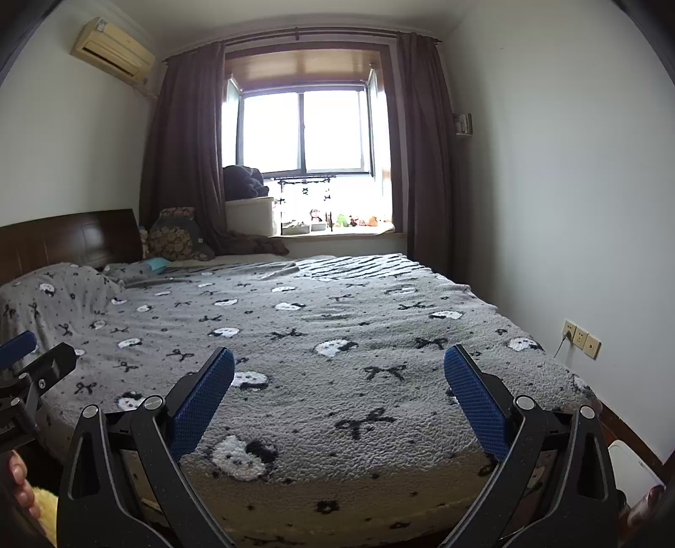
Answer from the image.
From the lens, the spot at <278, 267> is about 1.39m away.
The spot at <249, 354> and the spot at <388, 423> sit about 0.36m from each other.
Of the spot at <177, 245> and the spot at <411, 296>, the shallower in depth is the spot at <411, 296>.
